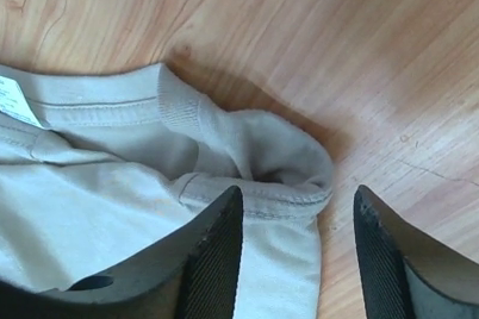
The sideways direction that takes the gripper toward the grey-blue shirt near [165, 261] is left.
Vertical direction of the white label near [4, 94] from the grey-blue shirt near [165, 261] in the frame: up
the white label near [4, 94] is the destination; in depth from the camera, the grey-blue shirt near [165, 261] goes farther
